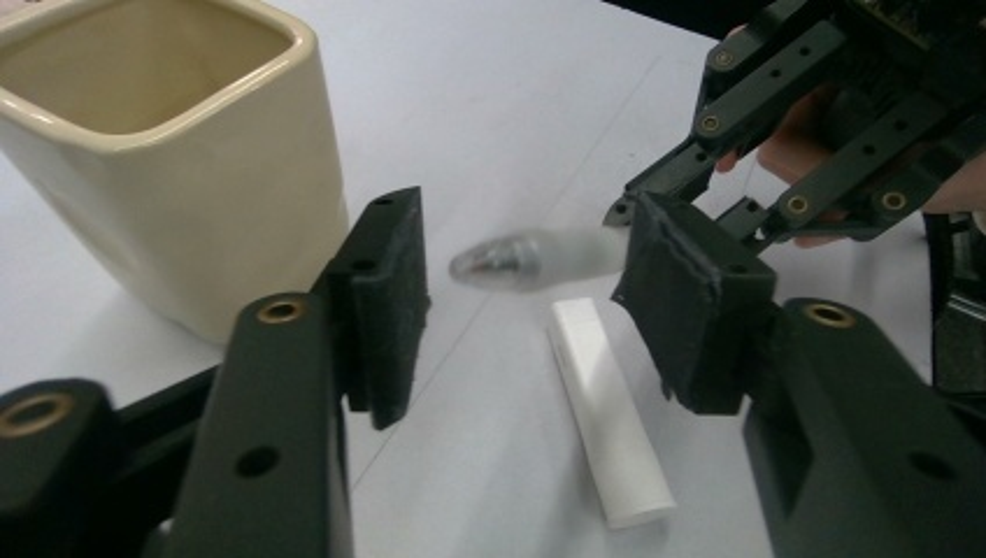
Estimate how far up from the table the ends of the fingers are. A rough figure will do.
The drop is 11 cm.
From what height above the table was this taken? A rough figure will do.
It's 20 cm up.
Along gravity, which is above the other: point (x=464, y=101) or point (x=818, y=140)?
Point (x=818, y=140) is higher.
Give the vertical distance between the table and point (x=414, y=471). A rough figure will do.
Its height is 0 cm.
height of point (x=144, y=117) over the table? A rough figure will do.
Its height is 6 cm.
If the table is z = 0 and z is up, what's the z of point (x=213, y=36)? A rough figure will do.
It's 9 cm up.
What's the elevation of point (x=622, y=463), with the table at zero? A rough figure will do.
It's 2 cm up.
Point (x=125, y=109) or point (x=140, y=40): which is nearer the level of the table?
It's point (x=125, y=109).
